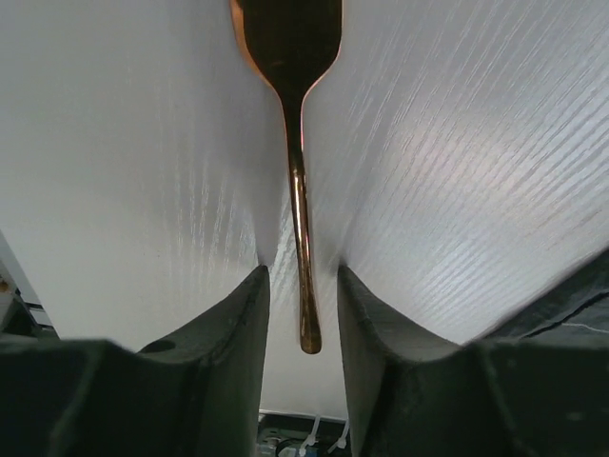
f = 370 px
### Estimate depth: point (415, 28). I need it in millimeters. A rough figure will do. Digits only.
80

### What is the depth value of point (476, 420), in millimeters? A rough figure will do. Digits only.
33

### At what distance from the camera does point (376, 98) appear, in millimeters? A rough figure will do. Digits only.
93

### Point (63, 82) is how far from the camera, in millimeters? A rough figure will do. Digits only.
95

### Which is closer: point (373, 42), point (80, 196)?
point (373, 42)

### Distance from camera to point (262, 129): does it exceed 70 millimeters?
yes

